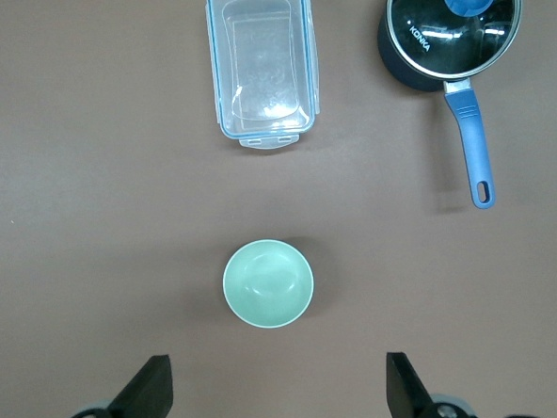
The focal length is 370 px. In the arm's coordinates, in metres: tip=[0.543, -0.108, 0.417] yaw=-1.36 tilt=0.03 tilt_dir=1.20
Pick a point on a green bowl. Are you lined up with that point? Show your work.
Green bowl: pixel (268, 278)
Spot straight below the gripper: (301, 239)
Gap right in the picture ≈ -0.052 m
Gap up in the picture ≈ -0.061 m
Picture right, in the arm's axes = (cos(yaw), sin(yaw)) = (cos(-1.36), sin(-1.36)) = (0.209, -0.978)
Picture up, in the arm's axes = (-sin(yaw), cos(yaw)) = (0.978, 0.209)
Move = gap right × picture right + gap up × picture up = -0.052 × (0.209, -0.978) + (-0.061) × (0.978, 0.209) = (-0.071, 0.038) m
Target = tip + move = (0.543, -0.108) + (-0.071, 0.038) = (0.472, -0.070) m
Distance to move = √((-0.071)² + 0.038²) = 0.081 m
Lined up (within 0.02 m)? 0.081 ≥ 0.02, so no
